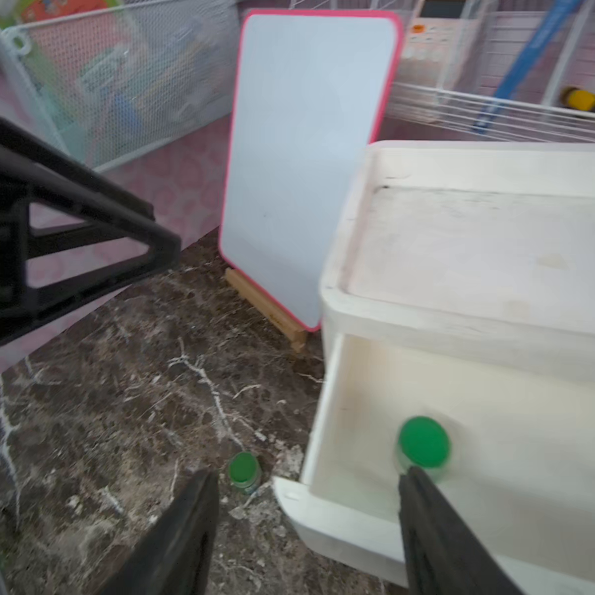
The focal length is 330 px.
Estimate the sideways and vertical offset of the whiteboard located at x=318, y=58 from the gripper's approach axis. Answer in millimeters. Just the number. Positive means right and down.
(+14, -148)
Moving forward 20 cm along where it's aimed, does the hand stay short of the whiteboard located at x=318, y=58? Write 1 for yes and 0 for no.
1
